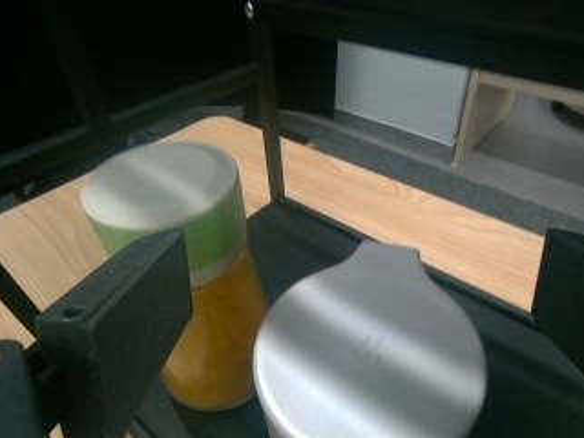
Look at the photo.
Which lies at a shorter distance from the camera: the yellow jar near column 221, row 333 or the spot at pixel column 446, row 152?
=> the yellow jar near column 221, row 333
quick check: the spot at pixel column 566, row 176 or the spot at pixel column 265, row 307 closer to cam?
=> the spot at pixel column 265, row 307
